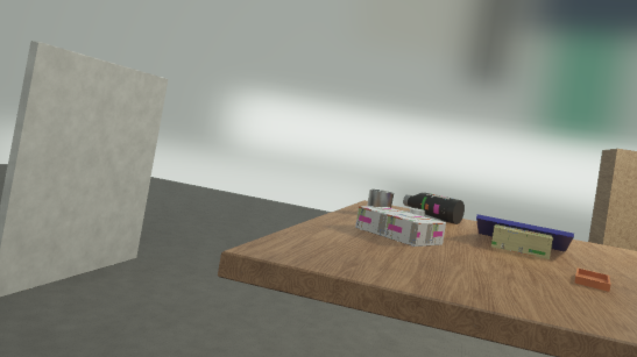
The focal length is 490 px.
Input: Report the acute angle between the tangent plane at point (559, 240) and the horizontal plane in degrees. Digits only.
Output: 22
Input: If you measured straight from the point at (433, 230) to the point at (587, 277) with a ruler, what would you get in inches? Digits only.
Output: 9.5
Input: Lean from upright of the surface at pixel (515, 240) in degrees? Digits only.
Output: 0
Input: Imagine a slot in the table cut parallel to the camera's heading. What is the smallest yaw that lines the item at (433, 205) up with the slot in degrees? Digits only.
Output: 47
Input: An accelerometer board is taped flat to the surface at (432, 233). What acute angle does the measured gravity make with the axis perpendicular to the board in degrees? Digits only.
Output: 90
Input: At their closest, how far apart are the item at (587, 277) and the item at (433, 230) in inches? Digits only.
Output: 8.3
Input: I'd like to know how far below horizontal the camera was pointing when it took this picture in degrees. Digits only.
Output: 4
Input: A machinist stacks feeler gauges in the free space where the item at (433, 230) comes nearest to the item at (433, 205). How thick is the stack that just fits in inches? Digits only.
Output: 10.2
